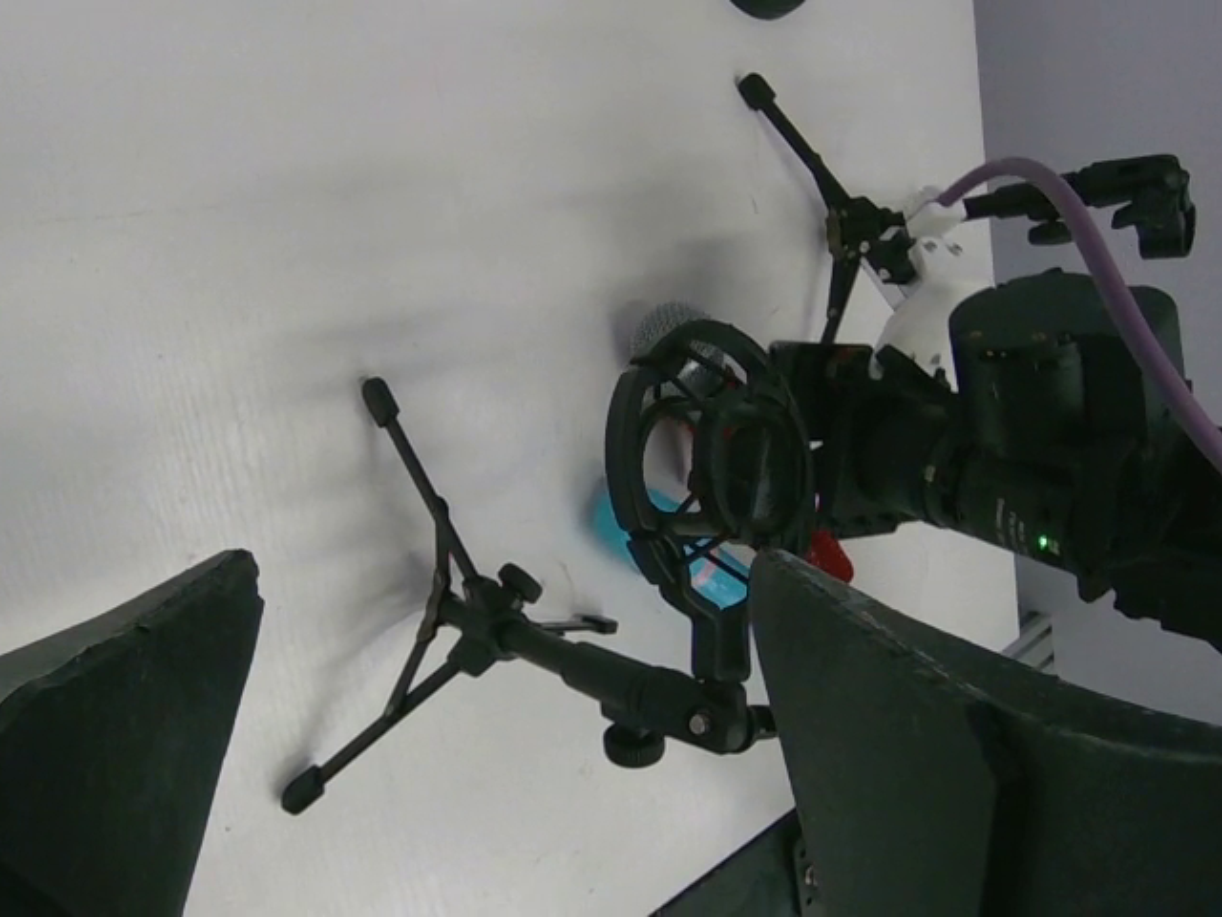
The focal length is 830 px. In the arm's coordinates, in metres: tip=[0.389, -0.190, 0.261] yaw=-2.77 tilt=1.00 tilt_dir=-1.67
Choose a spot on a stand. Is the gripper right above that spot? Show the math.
Stand: at (537, 640)
Going straight down, the gripper lands at: (188, 497)
Error right in the image ≈ 0.112 m
Error up in the image ≈ -0.056 m
Image right, in the arm's axes = (cos(yaw), sin(yaw)) = (cos(-2.77), sin(-2.77)) = (-0.932, -0.363)
Image up, in the arm's axes = (-sin(yaw), cos(yaw)) = (0.363, -0.932)
Move = error right × image right + error up × image up = 0.112 × (-0.932, -0.363) + (-0.056) × (0.363, -0.932) = (-0.125, 0.012) m
New position = tip + move = (0.389, -0.190) + (-0.125, 0.012) = (0.264, -0.178) m
Length of the move = √((-0.125)² + 0.012²) = 0.126 m
Lined up (within 0.02 m)? 0.126 ≥ 0.02, so no
